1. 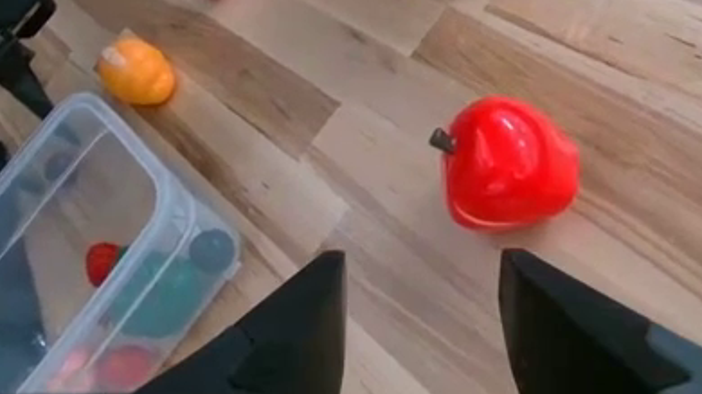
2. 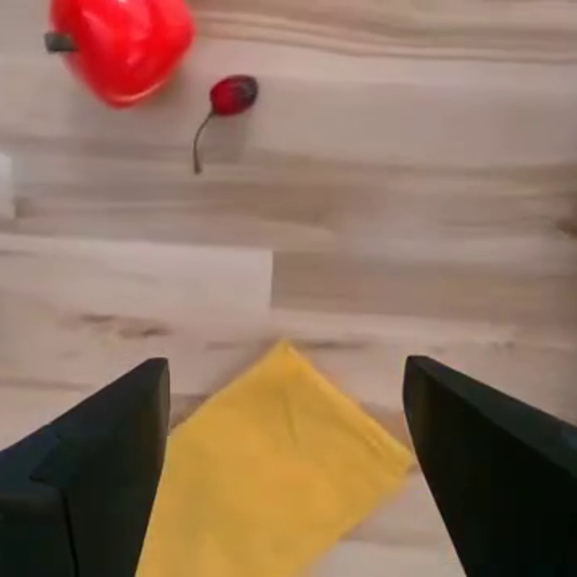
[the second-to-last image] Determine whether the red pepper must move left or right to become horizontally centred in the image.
Left
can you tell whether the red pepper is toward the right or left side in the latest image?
Left
